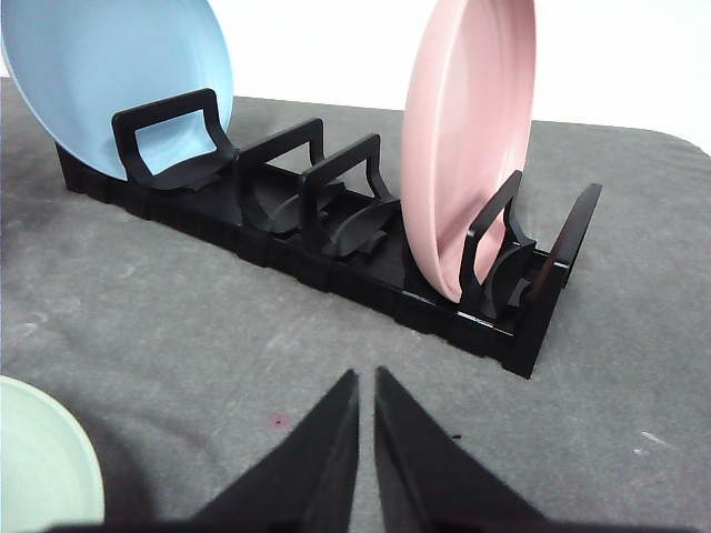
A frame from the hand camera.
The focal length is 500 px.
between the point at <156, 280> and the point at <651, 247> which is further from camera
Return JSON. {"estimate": "point at <651, 247>"}
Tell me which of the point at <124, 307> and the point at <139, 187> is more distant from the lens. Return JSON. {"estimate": "point at <139, 187>"}
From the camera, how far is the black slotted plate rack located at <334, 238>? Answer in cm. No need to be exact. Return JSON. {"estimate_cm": 35}
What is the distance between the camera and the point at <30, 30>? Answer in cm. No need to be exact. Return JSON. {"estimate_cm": 35}
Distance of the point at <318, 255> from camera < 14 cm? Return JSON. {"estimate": false}
